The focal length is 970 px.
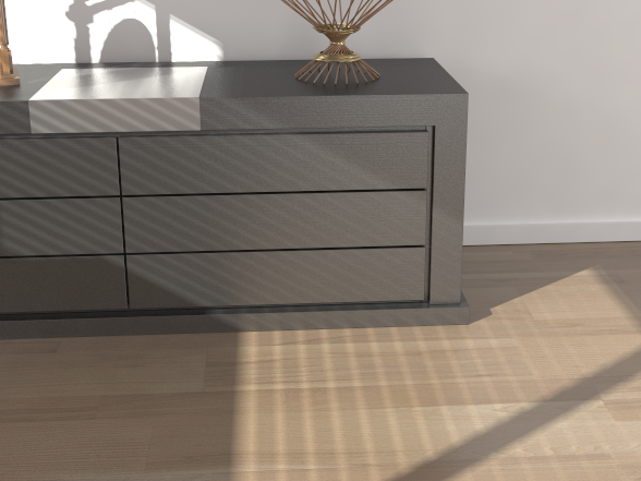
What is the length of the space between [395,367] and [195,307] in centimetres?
55

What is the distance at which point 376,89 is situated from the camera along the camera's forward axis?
7.75ft

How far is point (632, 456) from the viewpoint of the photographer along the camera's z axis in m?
1.96

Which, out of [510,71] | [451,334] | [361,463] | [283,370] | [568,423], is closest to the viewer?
[361,463]

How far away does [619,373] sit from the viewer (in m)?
2.27

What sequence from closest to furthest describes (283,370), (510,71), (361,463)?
(361,463)
(283,370)
(510,71)

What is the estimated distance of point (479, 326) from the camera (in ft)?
8.23

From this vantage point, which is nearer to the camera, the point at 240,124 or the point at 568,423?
the point at 568,423

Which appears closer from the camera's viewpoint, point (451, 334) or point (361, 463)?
point (361, 463)

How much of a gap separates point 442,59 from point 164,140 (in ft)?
3.15

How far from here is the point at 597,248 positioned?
302 centimetres

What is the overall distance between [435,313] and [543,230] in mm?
714

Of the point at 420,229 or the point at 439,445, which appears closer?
the point at 439,445

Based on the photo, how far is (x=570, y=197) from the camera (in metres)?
3.03

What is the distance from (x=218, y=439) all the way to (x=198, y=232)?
0.58 meters

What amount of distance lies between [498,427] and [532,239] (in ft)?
3.64

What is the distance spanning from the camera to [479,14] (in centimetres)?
281

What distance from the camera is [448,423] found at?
6.80 ft

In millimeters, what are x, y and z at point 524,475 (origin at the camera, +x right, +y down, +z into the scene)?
(394, 450, 1899)

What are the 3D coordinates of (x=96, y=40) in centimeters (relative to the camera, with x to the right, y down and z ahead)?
(-65, -58, 278)

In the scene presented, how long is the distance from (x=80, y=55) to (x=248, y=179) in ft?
2.55

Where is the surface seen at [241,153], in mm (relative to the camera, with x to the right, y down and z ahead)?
(-192, -212, 2344)

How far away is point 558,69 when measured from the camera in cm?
289
